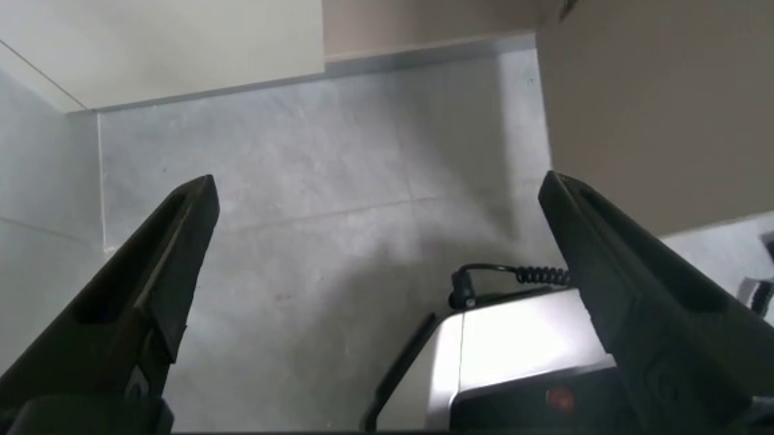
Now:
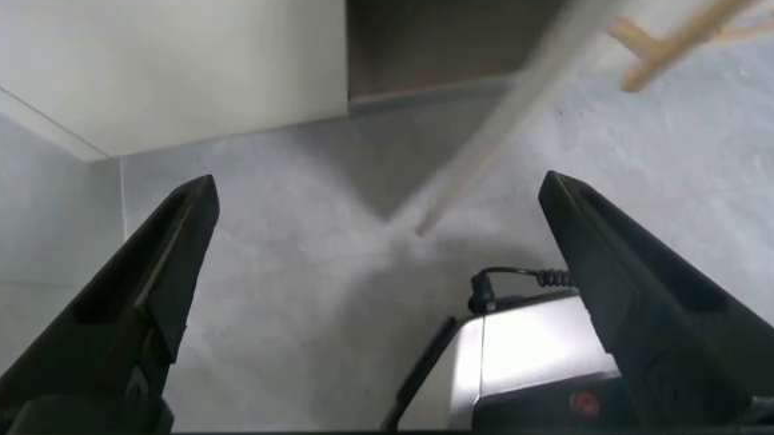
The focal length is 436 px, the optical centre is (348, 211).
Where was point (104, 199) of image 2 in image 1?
[82, 153]
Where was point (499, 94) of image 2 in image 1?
[471, 61]
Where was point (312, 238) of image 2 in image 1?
[289, 195]
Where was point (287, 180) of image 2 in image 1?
[265, 140]
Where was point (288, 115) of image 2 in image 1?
[265, 70]
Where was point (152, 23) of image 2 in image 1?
out of view
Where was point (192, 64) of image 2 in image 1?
[170, 7]
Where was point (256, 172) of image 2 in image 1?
[234, 132]
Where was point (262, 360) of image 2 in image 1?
[238, 313]
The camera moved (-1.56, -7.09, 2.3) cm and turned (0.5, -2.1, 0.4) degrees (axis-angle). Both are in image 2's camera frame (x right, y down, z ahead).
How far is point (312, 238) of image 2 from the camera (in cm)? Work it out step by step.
Match in image 1: (289, 195)
Lens distortion: small
With the camera's turn undone = (289, 195) rotated by (-0.5, 2.1, -0.4) degrees = (305, 199)
Parallax in y = 199 − 238 = -39 px
Pixels from centre = 199 − 211 = -12 px
Depth = (focal length × move down − pixels from centre × move ahead) ÷ parallax = (436 × (-7.09) − (-12) × 2.3) ÷ (-39) = (-3091.24 − (-27.6)) ÷ (-39) = -3063.64 ÷ (-39) = 78.6 cm
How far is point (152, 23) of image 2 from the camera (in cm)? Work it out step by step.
Match in image 1: out of view, so can't triangulate
Depth by eye ≈ 43.5 cm
